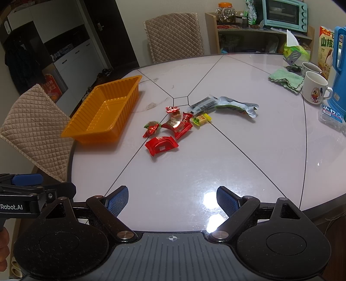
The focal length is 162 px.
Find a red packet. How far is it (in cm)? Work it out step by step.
Position in the image: (161, 145)
Endpoints: (147, 149), (174, 139)
Size in pixels = sqrt((174 - 147)^2 + (149 - 139)^2) = 29 px
Real size: about 6.4 cm
Depth = focal length * real size / size in pixels = 162 * 6.4 / 29 = 35.8 cm
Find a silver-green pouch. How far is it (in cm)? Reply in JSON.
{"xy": [237, 107], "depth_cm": 37.5}
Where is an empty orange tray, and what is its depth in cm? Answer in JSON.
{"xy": [104, 112], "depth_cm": 53.9}
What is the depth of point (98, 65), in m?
2.620
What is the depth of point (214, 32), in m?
0.929
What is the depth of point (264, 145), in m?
0.321
